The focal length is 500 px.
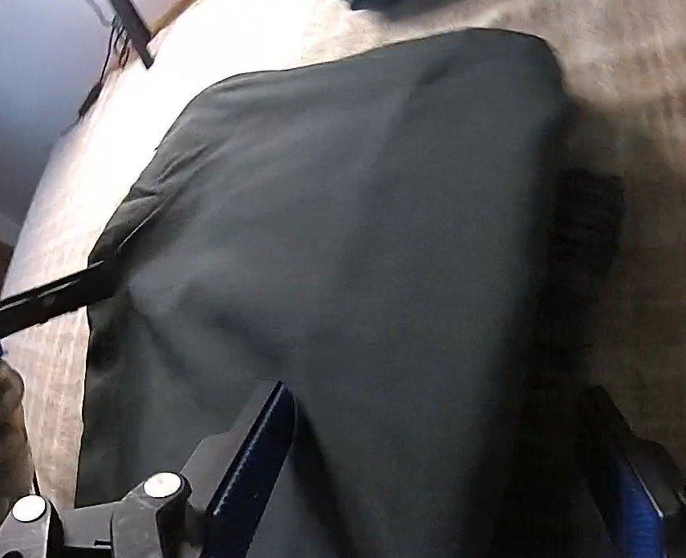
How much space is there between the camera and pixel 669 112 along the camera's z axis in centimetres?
11.9

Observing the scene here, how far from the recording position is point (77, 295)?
230mm

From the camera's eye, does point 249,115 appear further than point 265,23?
No

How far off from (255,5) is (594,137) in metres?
0.329

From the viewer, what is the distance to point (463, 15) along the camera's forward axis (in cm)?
20.2

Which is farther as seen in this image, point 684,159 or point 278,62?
point 278,62

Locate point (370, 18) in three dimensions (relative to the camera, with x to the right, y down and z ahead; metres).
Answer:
(0.011, -0.145, 0.247)

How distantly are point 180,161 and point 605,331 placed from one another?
209 mm

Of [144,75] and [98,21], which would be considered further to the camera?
[98,21]

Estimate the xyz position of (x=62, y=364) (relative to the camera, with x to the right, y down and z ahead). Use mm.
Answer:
(-240, 74, 364)

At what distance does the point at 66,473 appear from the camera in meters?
0.305

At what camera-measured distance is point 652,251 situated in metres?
0.114

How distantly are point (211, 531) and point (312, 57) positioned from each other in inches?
10.19

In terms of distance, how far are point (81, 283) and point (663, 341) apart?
0.824ft

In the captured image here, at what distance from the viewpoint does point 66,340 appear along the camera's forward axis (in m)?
0.371

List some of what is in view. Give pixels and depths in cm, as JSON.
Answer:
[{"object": "gathered waistband", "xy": [582, 247], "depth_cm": 12.4}]

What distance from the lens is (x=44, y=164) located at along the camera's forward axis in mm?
1143

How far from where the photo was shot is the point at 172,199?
0.228 m
